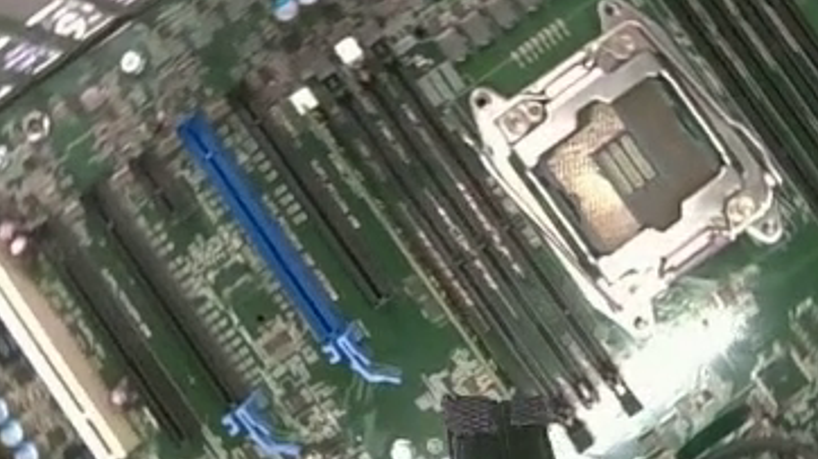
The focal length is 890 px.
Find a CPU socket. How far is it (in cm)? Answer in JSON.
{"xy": [615, 150], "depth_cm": 31.0}
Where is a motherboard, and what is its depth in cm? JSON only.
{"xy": [489, 109], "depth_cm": 31.0}
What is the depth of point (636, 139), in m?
0.308
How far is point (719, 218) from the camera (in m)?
0.308
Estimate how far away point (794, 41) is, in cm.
31.3
